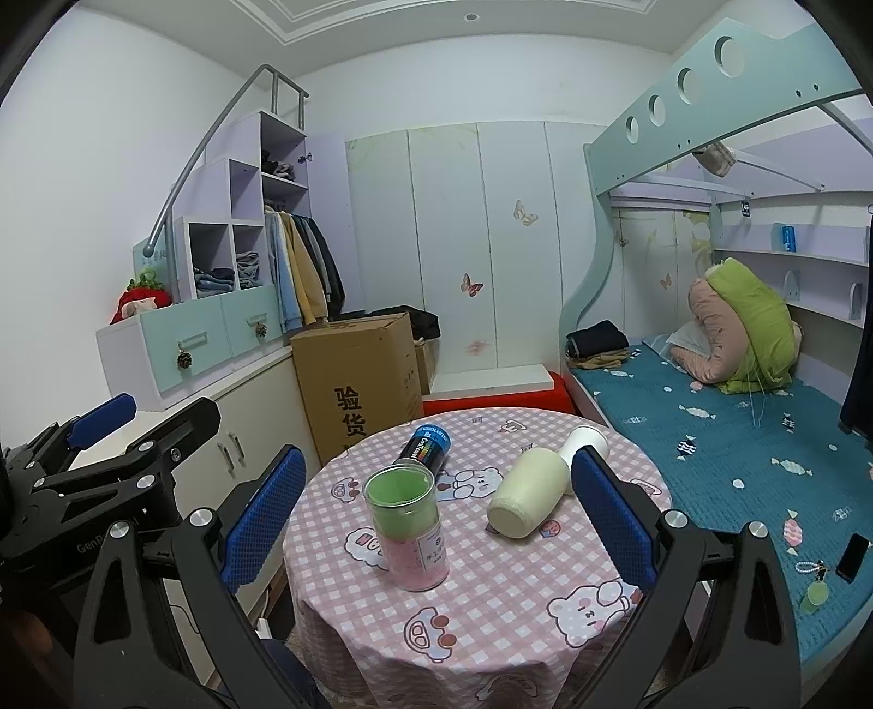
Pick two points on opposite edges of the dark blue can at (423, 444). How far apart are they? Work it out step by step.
True span ≈ 6.1 cm
Edges: (410, 438), (446, 455)
Apparent span = sqrt((446 - 410)^2 + (455 - 438)^2) = 40 px
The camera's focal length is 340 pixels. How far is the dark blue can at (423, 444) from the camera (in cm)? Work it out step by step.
Depth = focal length * true span / apparent span = 340 * 6.1 / 40 = 51.9 cm
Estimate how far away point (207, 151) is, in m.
1.21
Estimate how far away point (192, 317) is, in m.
0.88
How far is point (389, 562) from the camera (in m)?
0.30
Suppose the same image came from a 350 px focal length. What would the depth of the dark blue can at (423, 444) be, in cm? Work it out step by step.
Depth = focal length * true span / apparent span = 350 * 6.1 / 40 = 53.4 cm
